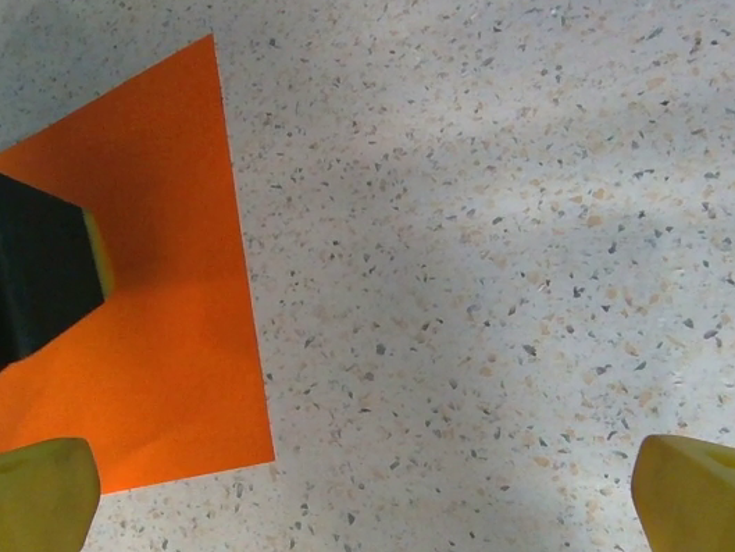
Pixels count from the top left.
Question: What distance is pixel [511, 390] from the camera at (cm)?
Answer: 17.2

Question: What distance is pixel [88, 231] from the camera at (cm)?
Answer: 19.3

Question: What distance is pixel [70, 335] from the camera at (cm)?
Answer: 25.6

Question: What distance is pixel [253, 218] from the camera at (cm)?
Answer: 22.4

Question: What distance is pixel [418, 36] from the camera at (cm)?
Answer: 20.7

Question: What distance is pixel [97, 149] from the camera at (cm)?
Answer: 27.2

